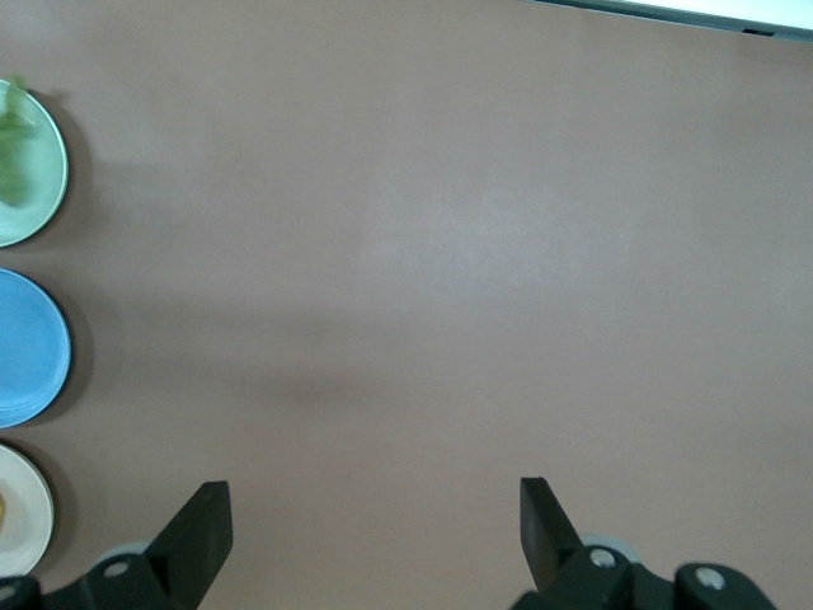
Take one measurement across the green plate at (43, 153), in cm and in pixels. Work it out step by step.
Real size ≈ 14.8 cm
Edges: (23, 239), (50, 119)
Size in pixels = √((50 - 23)² + (239 - 119)²) = 123 px
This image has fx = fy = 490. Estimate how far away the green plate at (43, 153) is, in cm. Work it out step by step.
Distance from the camera = focal length × real size / size in pixels = 490 × 14.8 / 123 = 59.0 cm
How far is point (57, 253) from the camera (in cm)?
60.7
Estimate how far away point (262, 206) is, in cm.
60.8
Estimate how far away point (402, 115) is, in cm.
60.3
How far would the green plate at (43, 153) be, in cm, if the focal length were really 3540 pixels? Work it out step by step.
Distance from the camera = focal length × real size / size in pixels = 3540 × 14.8 / 123 = 426.0 cm
